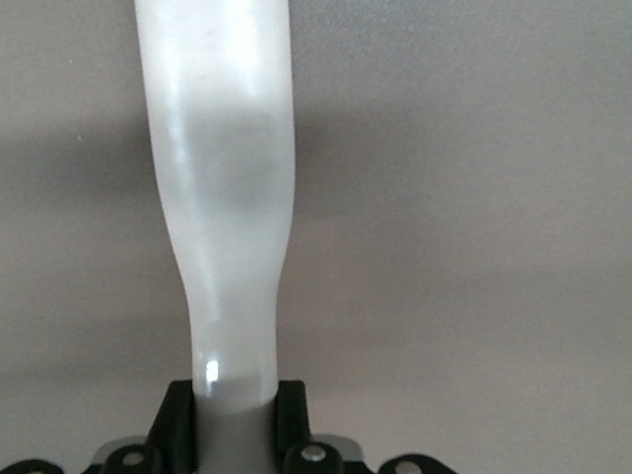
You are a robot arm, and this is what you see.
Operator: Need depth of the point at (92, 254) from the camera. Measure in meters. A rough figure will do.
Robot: The depth is 0.21 meters.
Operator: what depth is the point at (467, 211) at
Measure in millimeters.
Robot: That's 209 millimeters.
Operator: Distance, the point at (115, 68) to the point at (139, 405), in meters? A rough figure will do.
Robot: Estimated: 0.14 meters.
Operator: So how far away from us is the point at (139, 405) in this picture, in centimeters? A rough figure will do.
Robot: Close to 24 centimeters.
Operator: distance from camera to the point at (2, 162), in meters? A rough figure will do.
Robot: Its depth is about 0.20 meters.
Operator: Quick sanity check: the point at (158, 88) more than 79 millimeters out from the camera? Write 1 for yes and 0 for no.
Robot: 1
